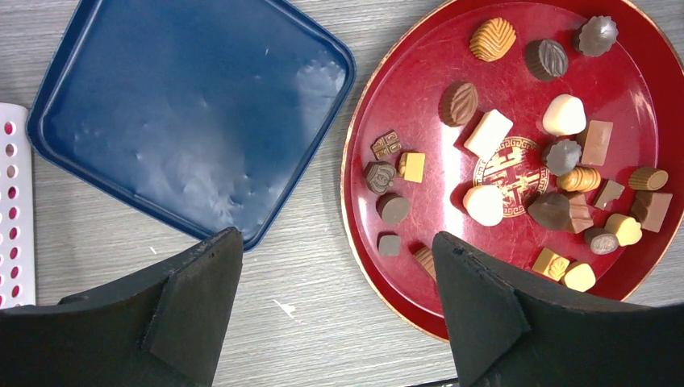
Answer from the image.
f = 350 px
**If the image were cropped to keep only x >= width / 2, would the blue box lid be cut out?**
Yes.

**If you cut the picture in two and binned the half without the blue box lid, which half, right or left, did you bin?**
Right.

